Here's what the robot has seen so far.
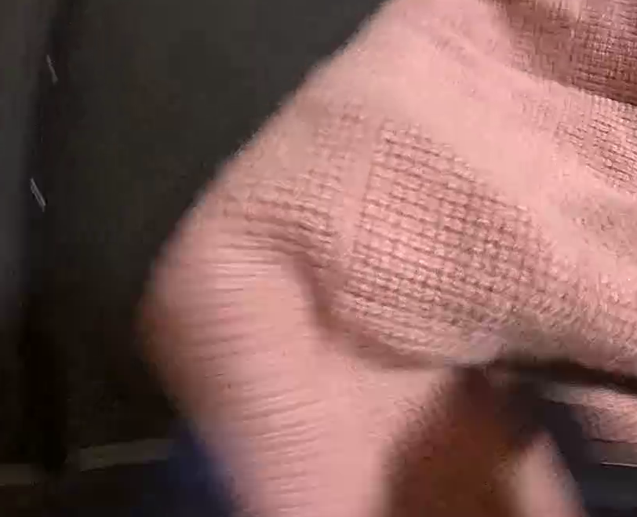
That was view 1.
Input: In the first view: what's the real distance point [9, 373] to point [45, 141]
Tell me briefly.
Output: Straight line: 8.5 centimeters.
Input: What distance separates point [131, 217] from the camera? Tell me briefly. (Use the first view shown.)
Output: 15.5 centimeters or so.
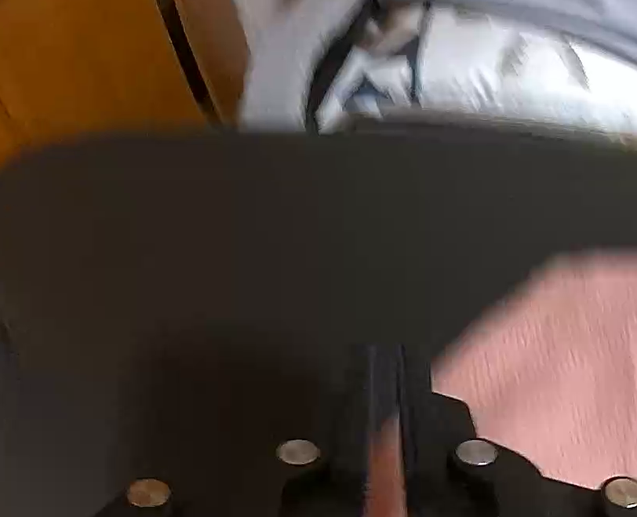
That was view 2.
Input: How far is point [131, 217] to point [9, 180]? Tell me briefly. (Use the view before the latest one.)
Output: I'd say 5.6 centimeters.
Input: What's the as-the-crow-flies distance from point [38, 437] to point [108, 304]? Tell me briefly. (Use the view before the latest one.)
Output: Approximately 5.1 centimeters.
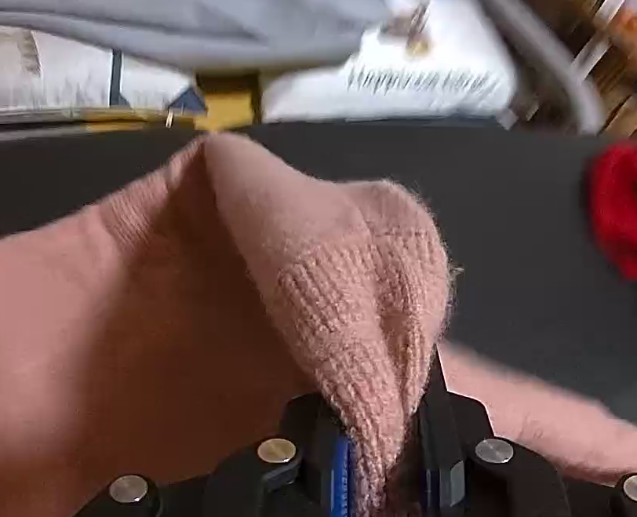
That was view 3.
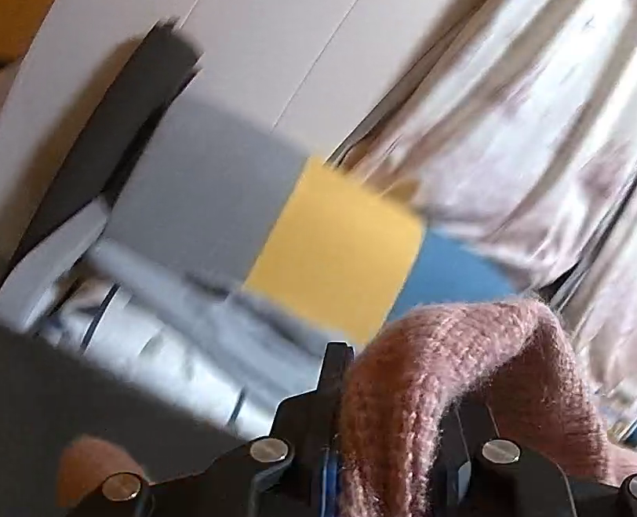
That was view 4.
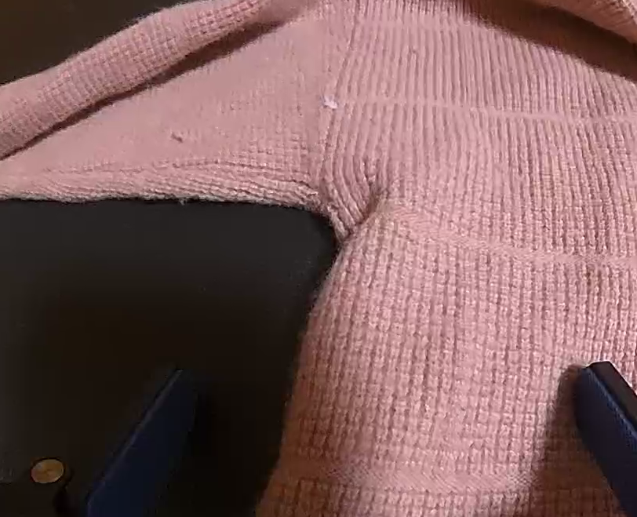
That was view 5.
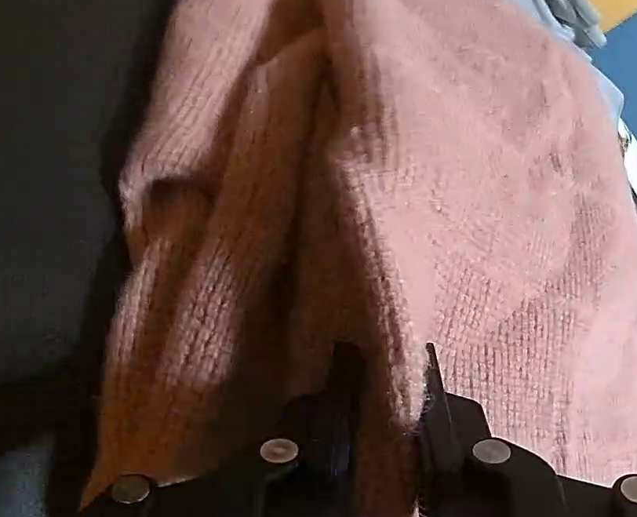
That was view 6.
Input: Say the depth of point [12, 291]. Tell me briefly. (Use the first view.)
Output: Maybe 14.1 centimeters.
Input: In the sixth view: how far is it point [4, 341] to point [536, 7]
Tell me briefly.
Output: Roughly 91.7 centimeters in a straight line.
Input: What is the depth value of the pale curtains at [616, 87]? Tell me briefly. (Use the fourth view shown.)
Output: Close to 125.4 centimeters.
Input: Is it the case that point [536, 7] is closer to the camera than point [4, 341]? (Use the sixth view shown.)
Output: No.
